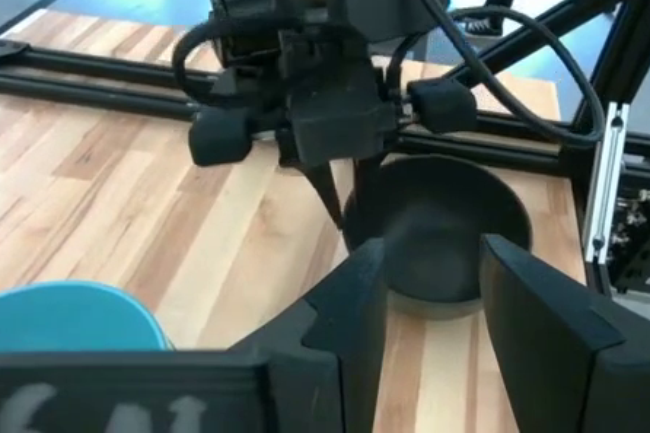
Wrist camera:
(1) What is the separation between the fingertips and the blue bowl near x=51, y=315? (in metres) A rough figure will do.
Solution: About 0.26m.
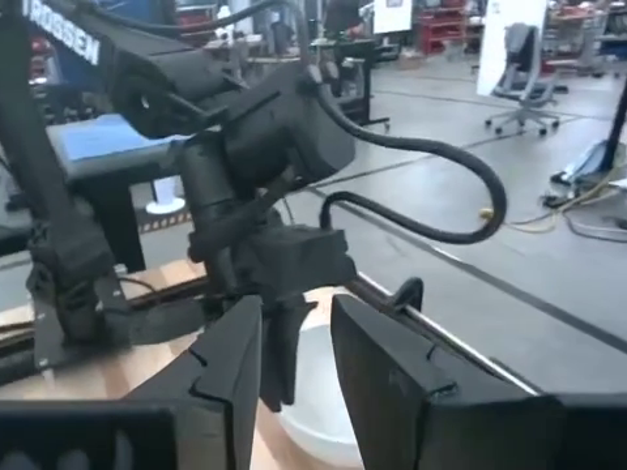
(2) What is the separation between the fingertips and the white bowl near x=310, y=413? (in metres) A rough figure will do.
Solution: About 0.37m.
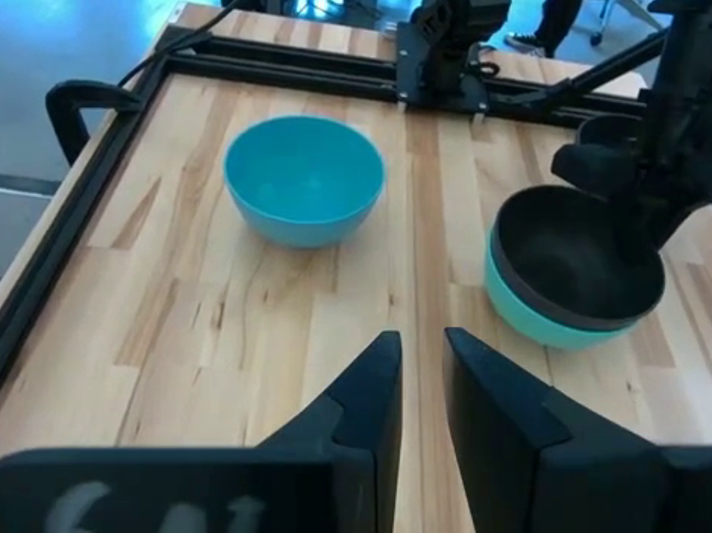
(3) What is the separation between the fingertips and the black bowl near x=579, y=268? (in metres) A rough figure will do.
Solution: About 0.40m.
